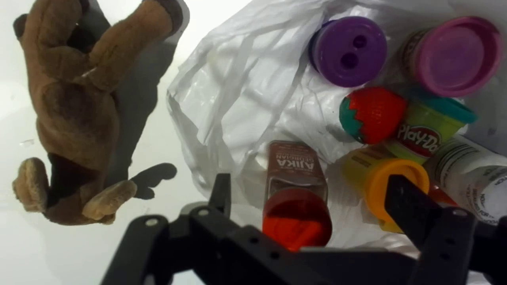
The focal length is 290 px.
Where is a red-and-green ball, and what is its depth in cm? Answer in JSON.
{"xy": [382, 113], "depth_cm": 21.9}
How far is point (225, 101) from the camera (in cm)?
22.1
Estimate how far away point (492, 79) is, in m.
0.22
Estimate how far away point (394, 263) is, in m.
0.09
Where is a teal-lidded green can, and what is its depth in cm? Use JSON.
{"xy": [436, 123], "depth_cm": 21.5}
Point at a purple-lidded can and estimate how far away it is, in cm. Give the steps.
Location: (370, 61)
Edge pixels: (343, 17), (353, 87)
Size in pixels = sqrt((353 - 343)^2 + (87 - 17)^2) = 71 px
True size: about 4.5 cm
Depth = focal length * true size / size in pixels = 290 * 4.5 / 71 = 18.4 cm
